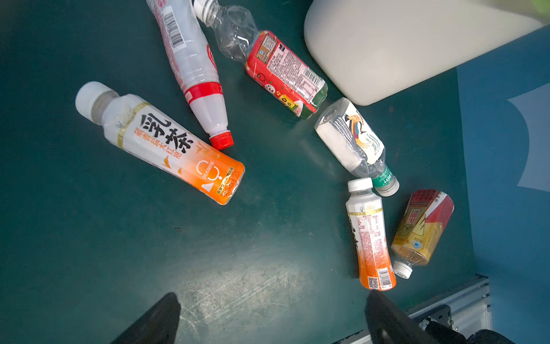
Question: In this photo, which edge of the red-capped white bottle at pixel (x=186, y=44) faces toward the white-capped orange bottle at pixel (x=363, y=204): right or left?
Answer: right

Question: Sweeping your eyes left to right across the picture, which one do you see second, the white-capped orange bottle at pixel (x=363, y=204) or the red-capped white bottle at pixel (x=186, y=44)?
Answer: the white-capped orange bottle

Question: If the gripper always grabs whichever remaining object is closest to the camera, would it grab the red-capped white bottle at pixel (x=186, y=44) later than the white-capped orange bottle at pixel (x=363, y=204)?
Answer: no

